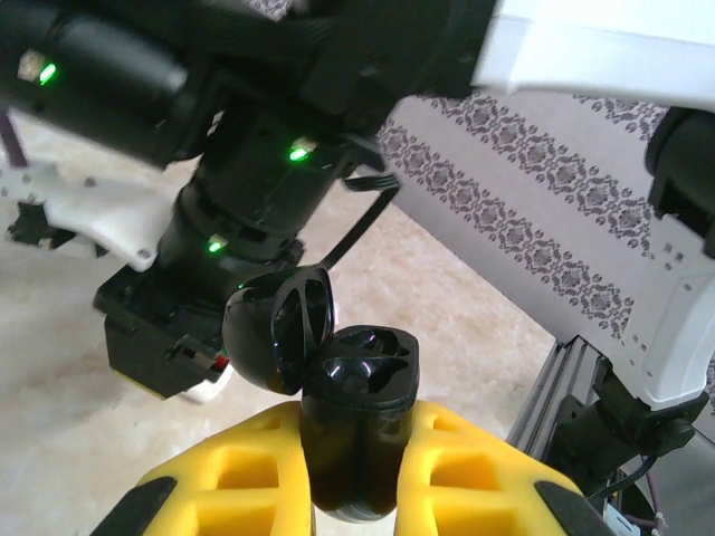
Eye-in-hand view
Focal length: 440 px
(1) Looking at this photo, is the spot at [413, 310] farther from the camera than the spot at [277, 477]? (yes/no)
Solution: Yes.
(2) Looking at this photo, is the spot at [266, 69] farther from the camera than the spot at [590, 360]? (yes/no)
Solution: No.
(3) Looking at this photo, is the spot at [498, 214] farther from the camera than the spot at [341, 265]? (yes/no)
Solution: Yes.
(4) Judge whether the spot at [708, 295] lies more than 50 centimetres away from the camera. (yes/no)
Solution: No.
